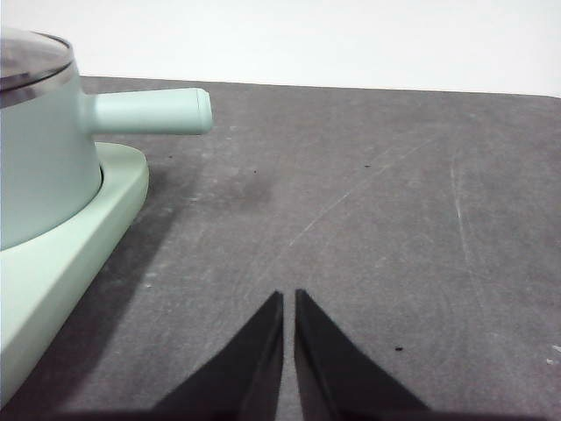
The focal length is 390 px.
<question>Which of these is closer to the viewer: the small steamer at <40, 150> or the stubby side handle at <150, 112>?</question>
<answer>The small steamer sits closer.</answer>
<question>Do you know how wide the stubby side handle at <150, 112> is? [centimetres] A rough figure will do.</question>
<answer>Maybe 3 cm.</answer>
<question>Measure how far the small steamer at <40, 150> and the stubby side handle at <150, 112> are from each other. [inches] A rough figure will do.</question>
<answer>Just about 3 in.</answer>
